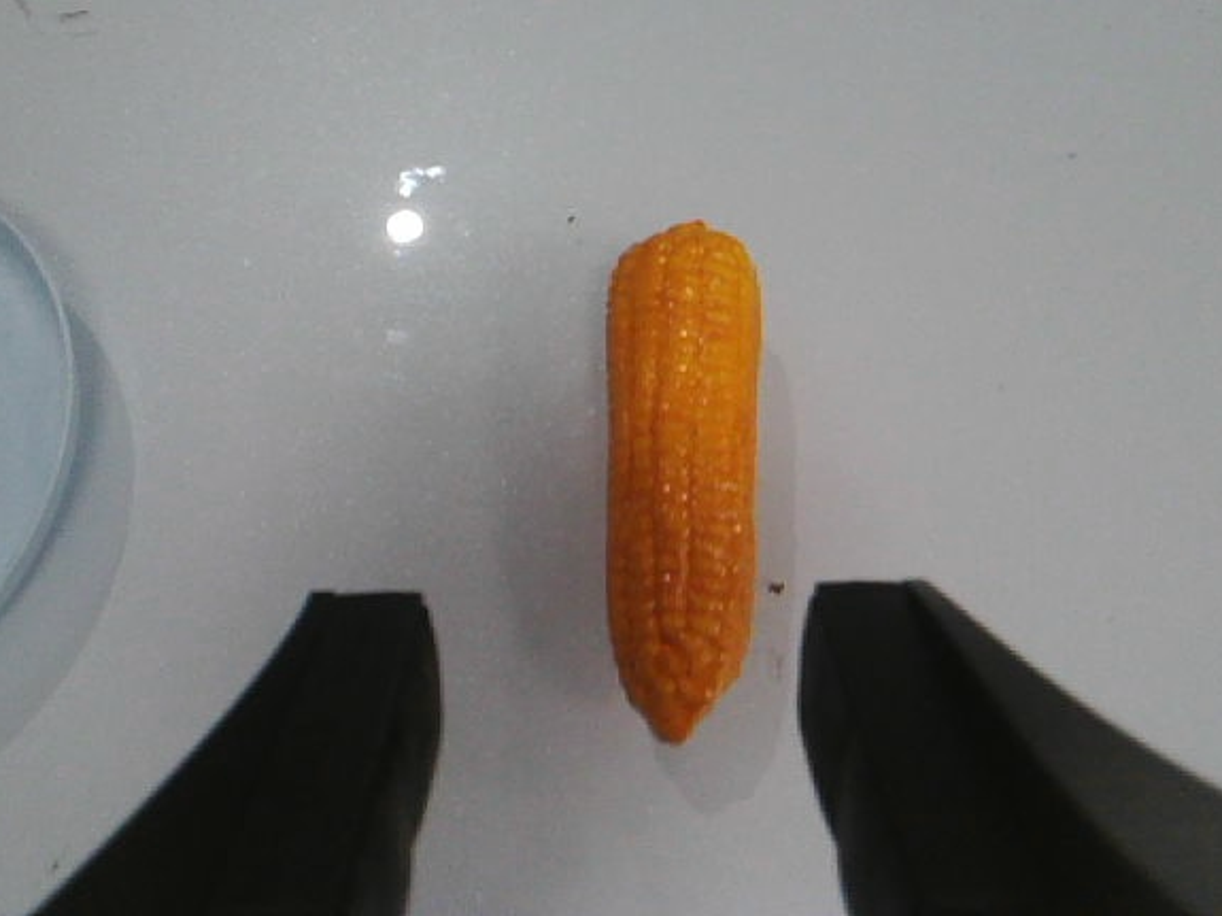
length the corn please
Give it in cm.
13.6 centimetres
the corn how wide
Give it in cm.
3.8 centimetres
